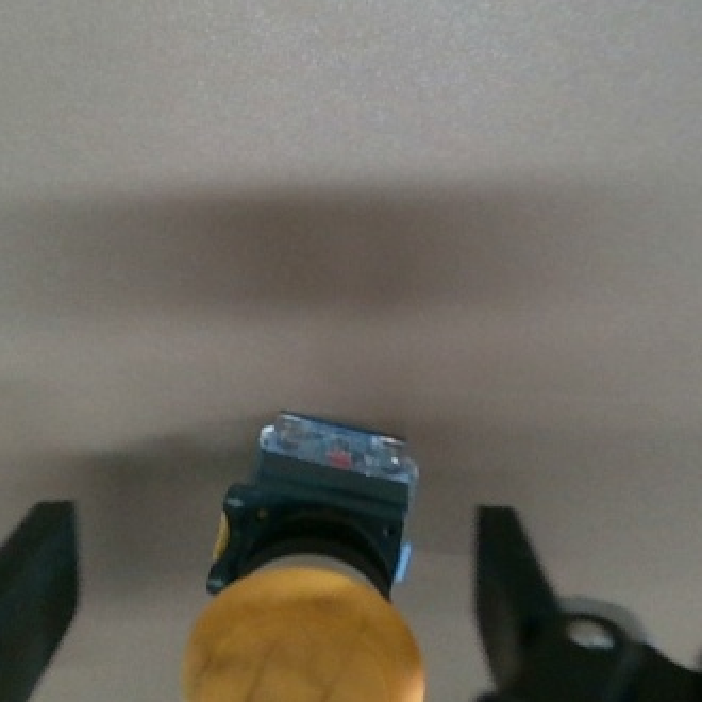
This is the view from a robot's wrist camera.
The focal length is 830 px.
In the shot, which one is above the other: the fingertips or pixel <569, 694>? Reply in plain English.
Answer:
In the shot, the fingertips are above pixel <569, 694>.
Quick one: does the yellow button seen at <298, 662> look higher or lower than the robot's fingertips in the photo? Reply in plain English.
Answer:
The yellow button seen at <298, 662> is lower in the photo.
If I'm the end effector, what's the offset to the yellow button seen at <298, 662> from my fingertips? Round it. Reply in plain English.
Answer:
Looks like 0 centimeters to the right, 0 centimeters down and 4 centimeters back.
